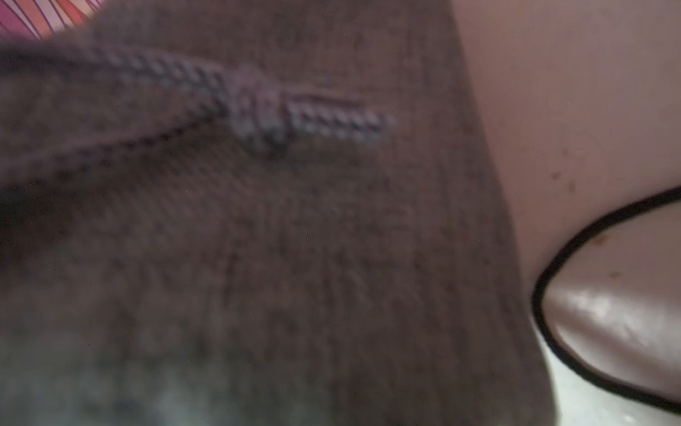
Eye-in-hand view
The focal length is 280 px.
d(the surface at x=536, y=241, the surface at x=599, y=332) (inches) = 1.2
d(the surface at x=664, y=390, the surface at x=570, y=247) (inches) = 1.6
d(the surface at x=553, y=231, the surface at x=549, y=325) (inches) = 1.2
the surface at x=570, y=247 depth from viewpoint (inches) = 3.5
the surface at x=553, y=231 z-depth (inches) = 3.7
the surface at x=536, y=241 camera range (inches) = 3.8
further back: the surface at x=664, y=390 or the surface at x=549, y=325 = surface at x=549, y=325
